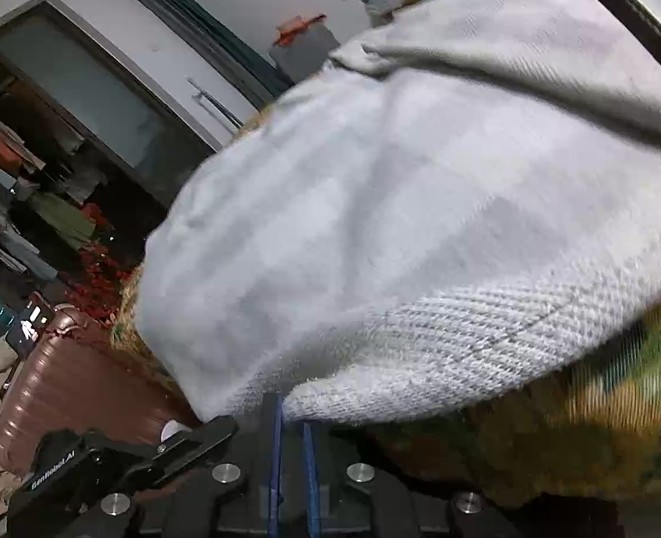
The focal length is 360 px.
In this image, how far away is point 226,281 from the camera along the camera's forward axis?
0.827 ft

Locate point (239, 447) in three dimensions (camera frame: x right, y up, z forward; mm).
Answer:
(-23, -47, 83)

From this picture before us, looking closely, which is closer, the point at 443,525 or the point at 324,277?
the point at 443,525

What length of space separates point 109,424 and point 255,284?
25.82 inches

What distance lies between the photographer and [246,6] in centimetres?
222.7

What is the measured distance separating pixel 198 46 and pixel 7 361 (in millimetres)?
2610

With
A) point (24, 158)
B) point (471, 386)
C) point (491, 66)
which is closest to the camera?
point (471, 386)

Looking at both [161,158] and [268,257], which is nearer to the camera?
[268,257]

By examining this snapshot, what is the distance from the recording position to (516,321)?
0.093m

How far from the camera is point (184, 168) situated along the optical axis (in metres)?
2.372

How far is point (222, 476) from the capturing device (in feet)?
0.231

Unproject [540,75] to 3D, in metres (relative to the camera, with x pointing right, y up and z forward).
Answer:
(0.114, 0.105, 0.145)

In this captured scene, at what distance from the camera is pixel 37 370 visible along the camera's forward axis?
1.669ft

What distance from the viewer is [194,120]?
90.13 inches

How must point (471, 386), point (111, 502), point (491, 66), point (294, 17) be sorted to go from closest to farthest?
point (111, 502)
point (471, 386)
point (491, 66)
point (294, 17)

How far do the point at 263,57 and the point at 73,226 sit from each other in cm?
208.6

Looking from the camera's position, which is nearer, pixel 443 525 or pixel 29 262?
pixel 443 525

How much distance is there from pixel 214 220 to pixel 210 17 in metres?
2.946

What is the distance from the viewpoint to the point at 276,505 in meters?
0.065

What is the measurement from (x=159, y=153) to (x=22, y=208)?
1252mm

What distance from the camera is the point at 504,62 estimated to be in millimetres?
173

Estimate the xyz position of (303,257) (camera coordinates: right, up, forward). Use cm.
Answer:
(-1.6, 0.6, 21.1)

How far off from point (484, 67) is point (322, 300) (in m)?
0.186
